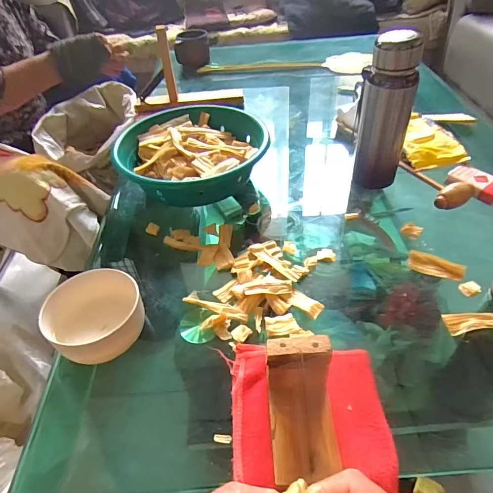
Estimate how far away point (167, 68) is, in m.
0.882
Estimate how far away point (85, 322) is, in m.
0.425
